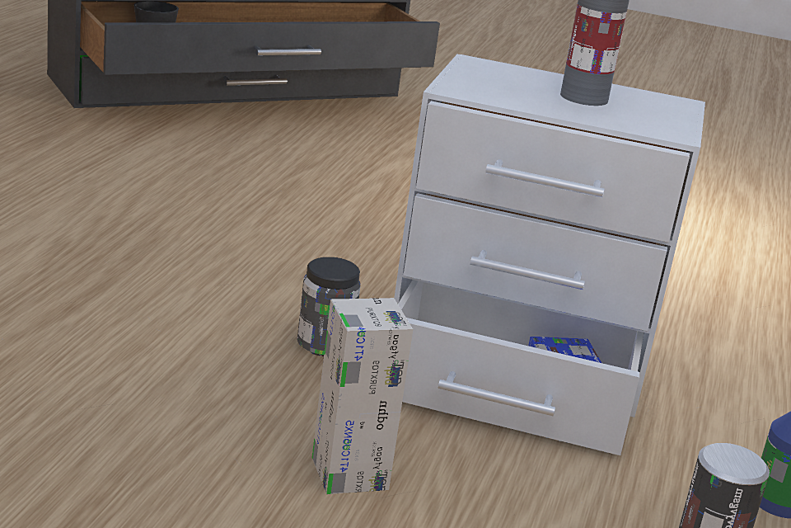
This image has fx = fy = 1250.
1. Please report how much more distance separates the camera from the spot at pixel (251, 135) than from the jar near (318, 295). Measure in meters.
The extra depth of the spot at pixel (251, 135) over the jar near (318, 295) is 0.76 m.
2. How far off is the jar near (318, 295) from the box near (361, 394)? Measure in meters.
The real-world distance between the box near (361, 394) and the jar near (318, 295) is approximately 0.30 m.
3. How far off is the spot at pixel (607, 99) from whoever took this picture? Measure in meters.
From where the picture was taken, the spot at pixel (607, 99) is about 1.54 m away.
